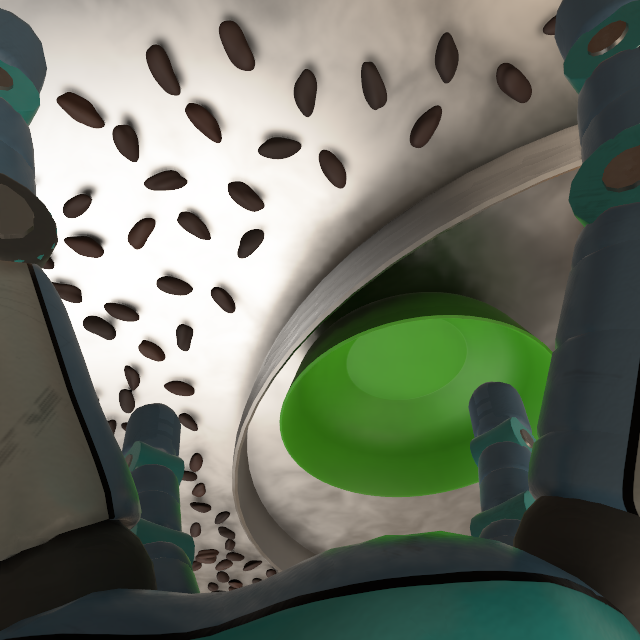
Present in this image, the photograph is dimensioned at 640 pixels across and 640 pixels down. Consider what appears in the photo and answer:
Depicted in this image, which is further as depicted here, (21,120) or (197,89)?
(197,89)

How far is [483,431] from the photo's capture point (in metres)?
0.145

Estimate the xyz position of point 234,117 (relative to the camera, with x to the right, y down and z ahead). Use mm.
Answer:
(-63, -149, 386)

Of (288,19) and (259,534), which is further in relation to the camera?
(259,534)

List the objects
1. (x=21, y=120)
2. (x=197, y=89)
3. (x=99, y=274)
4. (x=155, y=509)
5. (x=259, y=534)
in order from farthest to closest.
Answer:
1. (x=259, y=534)
2. (x=99, y=274)
3. (x=197, y=89)
4. (x=155, y=509)
5. (x=21, y=120)

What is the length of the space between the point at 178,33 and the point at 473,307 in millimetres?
291

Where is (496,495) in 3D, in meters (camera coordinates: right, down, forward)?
(0.041, 0.041, 0.121)

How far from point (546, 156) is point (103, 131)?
0.323m

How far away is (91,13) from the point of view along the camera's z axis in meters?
0.338

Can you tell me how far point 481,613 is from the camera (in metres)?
0.030

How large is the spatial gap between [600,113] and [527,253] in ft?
1.399

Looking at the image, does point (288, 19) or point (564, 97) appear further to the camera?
point (564, 97)

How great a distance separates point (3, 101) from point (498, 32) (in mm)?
368

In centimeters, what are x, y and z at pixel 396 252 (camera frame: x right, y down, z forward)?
(5.8, -5.1, 39.9)

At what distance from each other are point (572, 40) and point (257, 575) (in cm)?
96.2

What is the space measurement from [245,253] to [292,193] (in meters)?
0.067

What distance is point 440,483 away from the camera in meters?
0.565

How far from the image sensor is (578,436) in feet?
0.157

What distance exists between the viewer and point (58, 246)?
0.451 m

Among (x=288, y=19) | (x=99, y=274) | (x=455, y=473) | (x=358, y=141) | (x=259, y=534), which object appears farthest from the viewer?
(x=259, y=534)

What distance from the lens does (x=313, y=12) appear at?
34.3 cm

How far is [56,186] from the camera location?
1.361 ft

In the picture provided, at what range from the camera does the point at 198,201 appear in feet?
1.408
